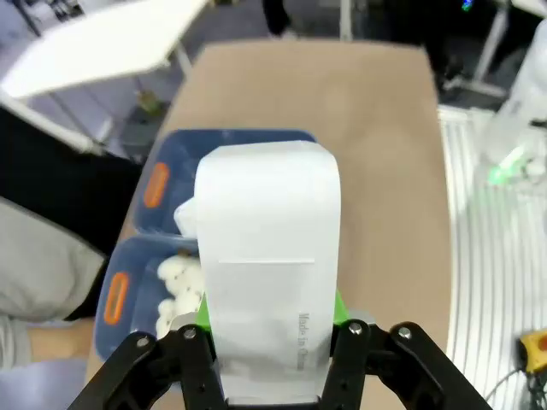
The estimated depth of the clock located at (266, 273) from the camera is 10.3 cm.
The spot at (526, 217) appears at a camera distance of 58.0 cm.
The spot at (233, 173) appears at a camera distance of 9.7 cm.
Depth-wise, of the spot at (272, 232) and the spot at (493, 137), the nearer is the spot at (272, 232).
The segment joining the clock located at (266, 273) and the spot at (310, 383) has a length of 5.7 cm.
Of the spot at (369, 156) and the spot at (310, 383), the shallower in depth is the spot at (310, 383).
The distance between the lens and the spot at (184, 125) is 65.1 cm.
